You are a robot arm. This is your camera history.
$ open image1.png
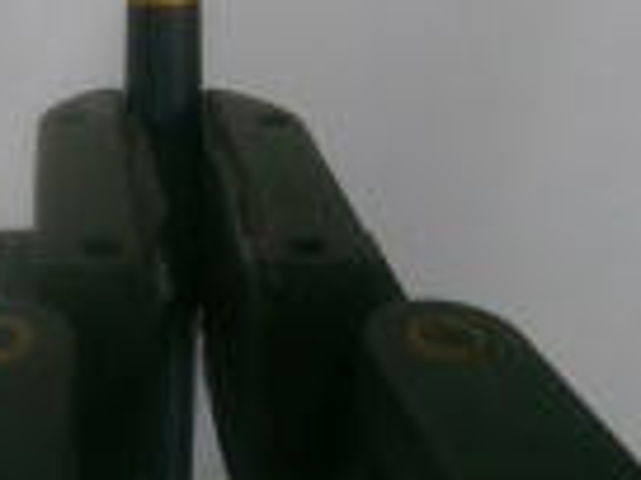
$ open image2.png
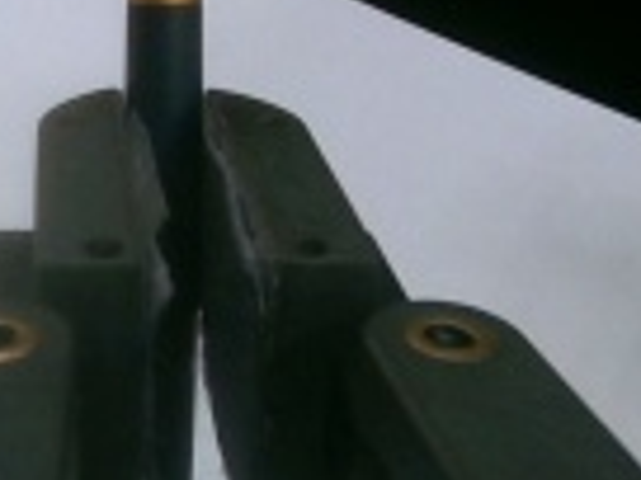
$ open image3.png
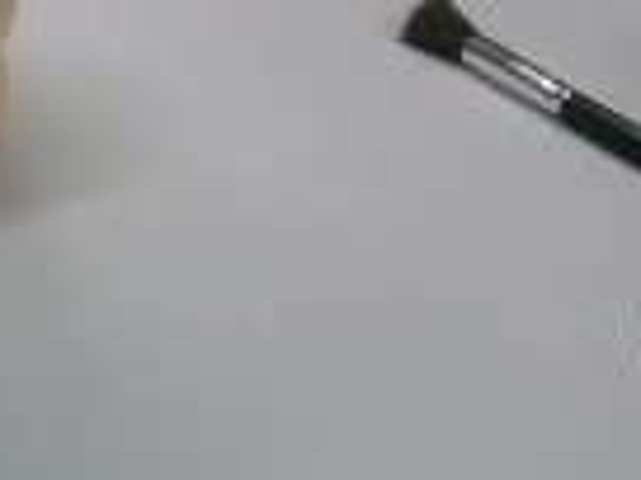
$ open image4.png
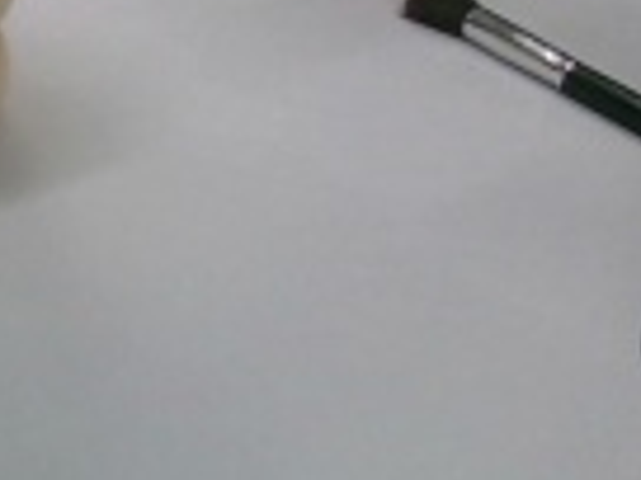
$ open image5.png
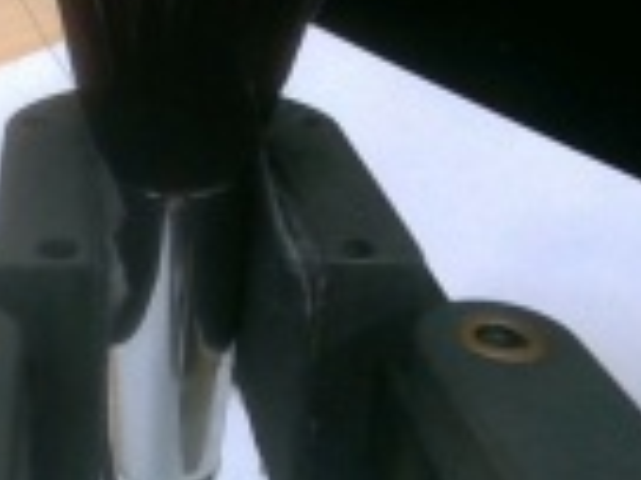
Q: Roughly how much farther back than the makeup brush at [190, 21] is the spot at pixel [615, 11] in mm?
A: Roughly 1004 mm farther from the camera.
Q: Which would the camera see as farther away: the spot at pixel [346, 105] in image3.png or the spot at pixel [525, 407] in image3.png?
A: The spot at pixel [346, 105] in image3.png, by depth.
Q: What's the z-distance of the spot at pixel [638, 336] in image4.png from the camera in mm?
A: Roughly 302 mm from the viewpoint.
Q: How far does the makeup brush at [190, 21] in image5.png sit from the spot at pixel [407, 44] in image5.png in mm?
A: It comes to 1168 mm.
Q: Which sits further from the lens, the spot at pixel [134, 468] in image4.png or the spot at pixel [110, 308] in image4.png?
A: The spot at pixel [110, 308] in image4.png is the more distant one.
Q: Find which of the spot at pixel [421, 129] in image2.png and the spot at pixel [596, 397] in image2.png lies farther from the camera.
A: the spot at pixel [421, 129] in image2.png
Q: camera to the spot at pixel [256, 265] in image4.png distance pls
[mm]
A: 284 mm or so.
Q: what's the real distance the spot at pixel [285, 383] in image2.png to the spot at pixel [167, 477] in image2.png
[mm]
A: About 22 mm apart.
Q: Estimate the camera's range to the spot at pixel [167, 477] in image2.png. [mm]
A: Roughly 95 mm.
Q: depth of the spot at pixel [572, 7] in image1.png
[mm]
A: 198 mm.
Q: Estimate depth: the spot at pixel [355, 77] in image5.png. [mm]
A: 629 mm from the camera.
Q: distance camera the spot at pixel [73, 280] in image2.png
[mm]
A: I'd say 73 mm.
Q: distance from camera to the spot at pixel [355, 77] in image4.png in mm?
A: 385 mm or so.
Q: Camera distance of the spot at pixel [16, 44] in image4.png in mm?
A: It's about 348 mm away.
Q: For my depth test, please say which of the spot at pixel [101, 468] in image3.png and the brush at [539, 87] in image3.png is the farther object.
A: The brush at [539, 87] in image3.png is the farther one.
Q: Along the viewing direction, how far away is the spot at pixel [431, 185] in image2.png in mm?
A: I'd say 480 mm.
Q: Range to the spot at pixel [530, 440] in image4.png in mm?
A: 261 mm.
